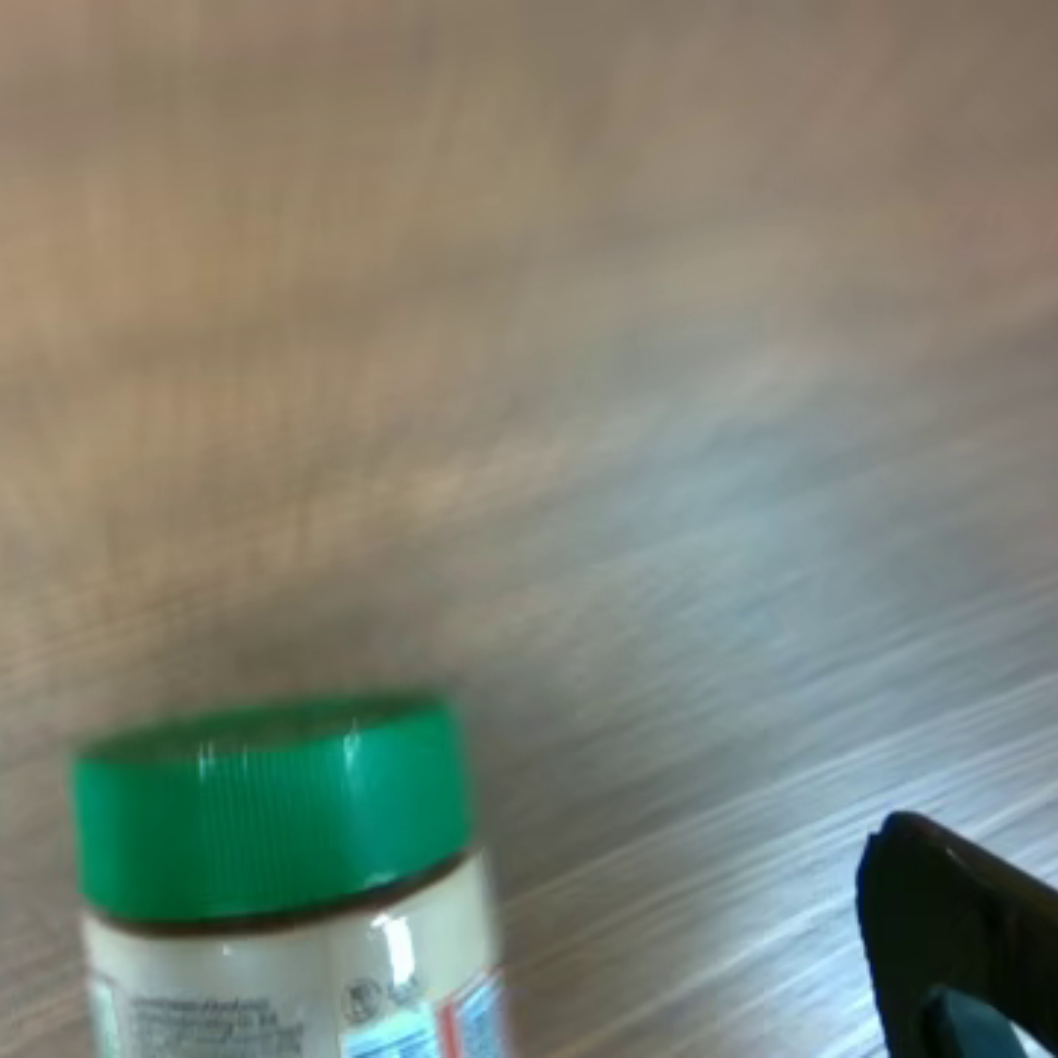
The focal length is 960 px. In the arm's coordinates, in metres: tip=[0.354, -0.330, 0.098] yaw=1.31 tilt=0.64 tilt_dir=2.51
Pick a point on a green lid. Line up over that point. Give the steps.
Green lid: pixel (265, 809)
Going straight down, the gripper lands at: (311, 807)
Gap right in the picture ≈ -0.007 m
Gap up in the picture ≈ 0.000 m
Picture right, in the arm's axes = (cos(yaw), sin(yaw)) = (cos(1.31), sin(1.31)) = (0.258, 0.966)
Picture up, in the arm's axes = (-sin(yaw), cos(yaw)) = (-0.966, 0.258)
Move = gap right × picture right + gap up × picture up = -0.007 × (0.258, 0.966) + 0.000 × (-0.966, 0.258) = (-0.002, -0.007) m
Goal = tip + move = (0.354, -0.330) + (-0.002, -0.007) = (0.352, -0.337) m
Length of the move = √((-0.002)² + (-0.007)²) = 0.007 m
Lined up before moving (within 0.02 m)? 0.007 < 0.02, so yes
